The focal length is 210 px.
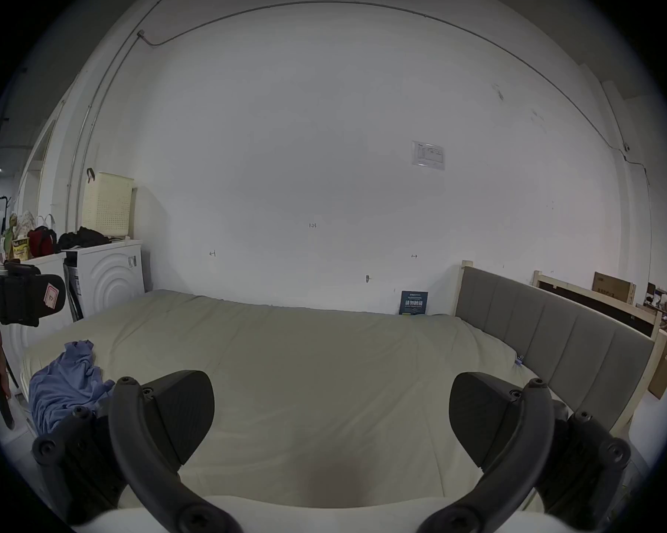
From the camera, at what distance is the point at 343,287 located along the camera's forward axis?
4.064 feet

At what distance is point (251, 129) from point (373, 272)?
119.4 cm

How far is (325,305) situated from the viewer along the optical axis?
4.109 ft

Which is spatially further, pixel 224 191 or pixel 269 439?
pixel 224 191

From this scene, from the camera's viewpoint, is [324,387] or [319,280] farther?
[319,280]

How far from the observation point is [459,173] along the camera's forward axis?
1121 millimetres

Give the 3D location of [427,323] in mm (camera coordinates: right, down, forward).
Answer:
(489, 292, 1001)

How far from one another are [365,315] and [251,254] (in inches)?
29.98

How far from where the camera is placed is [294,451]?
0.311 meters

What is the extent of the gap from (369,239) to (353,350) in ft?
2.201

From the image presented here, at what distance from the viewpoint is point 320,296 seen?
1.246 meters

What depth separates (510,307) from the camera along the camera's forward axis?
0.684m

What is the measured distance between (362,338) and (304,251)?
0.609 m

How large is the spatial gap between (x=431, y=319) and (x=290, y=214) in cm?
99.6

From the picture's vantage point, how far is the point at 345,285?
4.057ft

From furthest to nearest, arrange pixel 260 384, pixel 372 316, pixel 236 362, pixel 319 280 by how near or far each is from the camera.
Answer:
1. pixel 319 280
2. pixel 372 316
3. pixel 236 362
4. pixel 260 384

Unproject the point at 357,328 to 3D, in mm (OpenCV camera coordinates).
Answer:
(113, 284, 935)

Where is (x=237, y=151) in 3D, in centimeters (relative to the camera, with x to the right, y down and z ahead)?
(-60.3, -73.7, 112.3)

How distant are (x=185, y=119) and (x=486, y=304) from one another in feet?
7.505

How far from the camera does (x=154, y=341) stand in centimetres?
57.8

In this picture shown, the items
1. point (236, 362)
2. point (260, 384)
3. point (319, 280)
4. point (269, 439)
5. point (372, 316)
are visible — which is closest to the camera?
point (269, 439)

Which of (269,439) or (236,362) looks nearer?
(269,439)

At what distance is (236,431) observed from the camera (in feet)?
1.085
